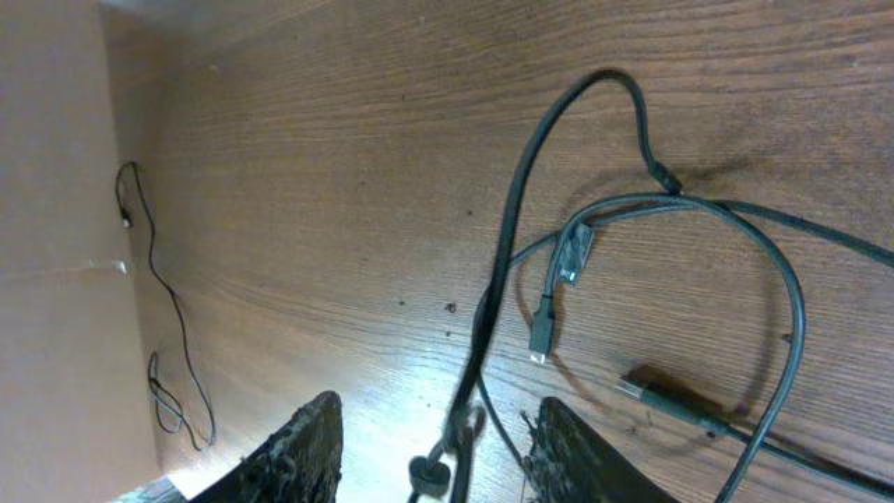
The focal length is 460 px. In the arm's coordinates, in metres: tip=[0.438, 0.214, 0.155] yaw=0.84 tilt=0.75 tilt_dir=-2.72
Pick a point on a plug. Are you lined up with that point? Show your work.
Plug: at (545, 316)
Spot straight below the gripper: (664, 286)
Error right in the image ≈ -0.060 m
Error up in the image ≈ -0.026 m
Image right, in the arm's axes = (cos(yaw), sin(yaw)) = (cos(0.84), sin(0.84)) = (0.667, 0.745)
Image up, in the arm's axes = (-sin(yaw), cos(yaw)) = (-0.745, 0.667)
Move = error right × image right + error up × image up = -0.060 × (0.667, 0.745) + (-0.026) × (-0.745, 0.667) = (-0.021, -0.062) m
Goal = tip + move = (0.438, 0.214) + (-0.021, -0.062) = (0.417, 0.152) m
Distance to move = √((-0.021)² + (-0.062)²) = 0.065 m
Lined up (within 0.02 m)? 0.065 ≥ 0.02, so no
